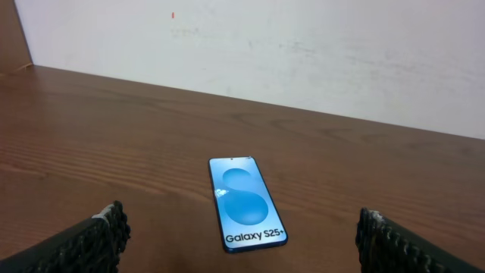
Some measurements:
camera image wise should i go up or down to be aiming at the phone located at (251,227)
down

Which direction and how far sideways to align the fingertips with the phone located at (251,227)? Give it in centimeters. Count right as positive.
0.9

